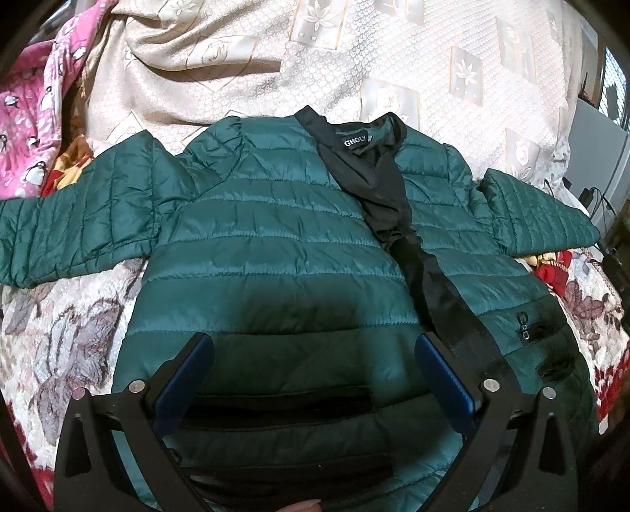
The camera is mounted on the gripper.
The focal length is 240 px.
Measured point to point, the dark green quilted jacket @ column 267, row 252 and the spot at pixel column 260, row 220 are 41mm apart.
From where the picture was taken, the dark green quilted jacket @ column 267, row 252 is about 182mm away.
Looking through the camera, the spot at pixel column 354, row 105 is about 332mm away.
From the camera's viewpoint, the farther of the spot at pixel column 211, row 122 and the spot at pixel column 199, row 255 is the spot at pixel column 211, row 122.
Seen from the camera, the spot at pixel column 374, row 291 lies at a depth of 170mm.
